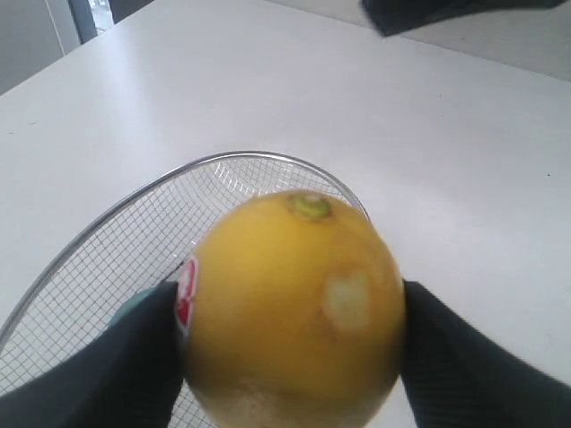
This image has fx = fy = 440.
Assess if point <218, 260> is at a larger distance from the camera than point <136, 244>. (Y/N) N
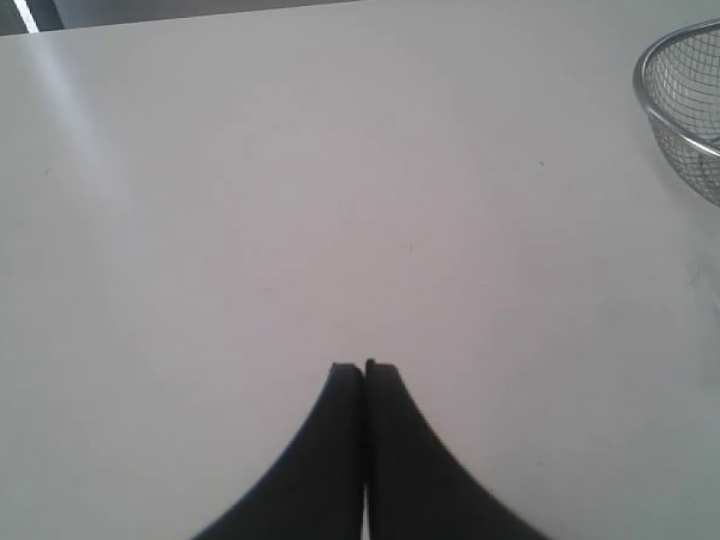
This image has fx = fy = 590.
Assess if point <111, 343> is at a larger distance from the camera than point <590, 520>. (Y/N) Y
